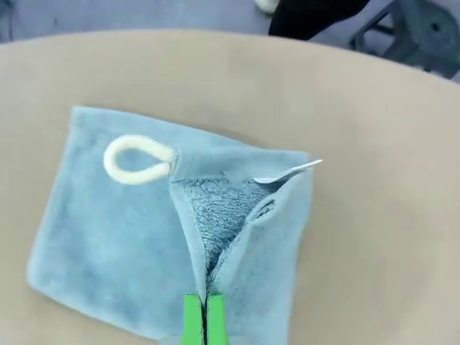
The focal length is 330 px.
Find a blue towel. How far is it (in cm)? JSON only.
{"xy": [121, 251], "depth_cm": 26.9}
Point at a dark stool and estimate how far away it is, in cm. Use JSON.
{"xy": [425, 32], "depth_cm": 71.1}
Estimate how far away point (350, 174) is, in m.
0.264
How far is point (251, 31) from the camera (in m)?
1.156
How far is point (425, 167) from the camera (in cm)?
26.1
